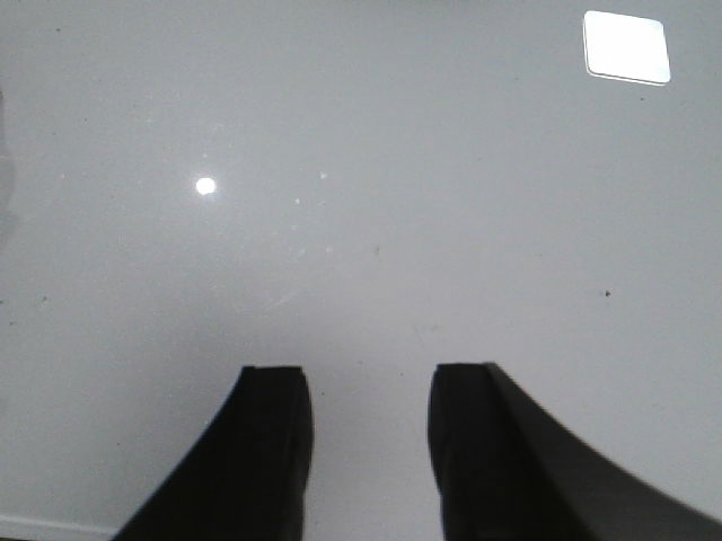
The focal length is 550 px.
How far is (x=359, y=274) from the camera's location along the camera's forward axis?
35.2 cm

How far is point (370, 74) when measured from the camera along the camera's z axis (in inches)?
16.61

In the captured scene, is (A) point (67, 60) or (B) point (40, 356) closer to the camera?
(B) point (40, 356)

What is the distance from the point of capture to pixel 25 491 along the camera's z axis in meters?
0.287

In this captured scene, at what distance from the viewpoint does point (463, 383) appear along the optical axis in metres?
0.103

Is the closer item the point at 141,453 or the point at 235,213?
the point at 141,453

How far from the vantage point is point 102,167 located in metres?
0.369

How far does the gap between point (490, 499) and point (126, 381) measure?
0.923 feet

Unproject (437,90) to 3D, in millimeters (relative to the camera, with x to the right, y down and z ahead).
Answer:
(60, -126, 421)

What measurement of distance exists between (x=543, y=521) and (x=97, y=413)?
0.952 ft

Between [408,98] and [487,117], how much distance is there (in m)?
0.060

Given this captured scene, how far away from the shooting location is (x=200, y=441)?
3.35 inches

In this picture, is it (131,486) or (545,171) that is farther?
(545,171)

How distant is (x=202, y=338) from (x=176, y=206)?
92mm

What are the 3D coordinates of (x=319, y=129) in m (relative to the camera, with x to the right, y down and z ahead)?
(-0.027, -0.092, 0.397)

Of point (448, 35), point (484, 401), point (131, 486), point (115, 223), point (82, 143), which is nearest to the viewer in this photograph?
point (484, 401)

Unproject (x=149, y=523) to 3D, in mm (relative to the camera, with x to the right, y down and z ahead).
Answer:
(-26, 33, 69)

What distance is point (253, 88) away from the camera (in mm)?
407

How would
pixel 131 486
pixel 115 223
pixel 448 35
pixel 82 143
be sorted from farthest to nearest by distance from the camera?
pixel 448 35 → pixel 82 143 → pixel 115 223 → pixel 131 486

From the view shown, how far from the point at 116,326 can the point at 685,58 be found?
473 mm

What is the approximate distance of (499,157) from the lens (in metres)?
0.399

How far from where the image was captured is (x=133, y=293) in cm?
33.5

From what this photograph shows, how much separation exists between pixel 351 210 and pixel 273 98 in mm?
107
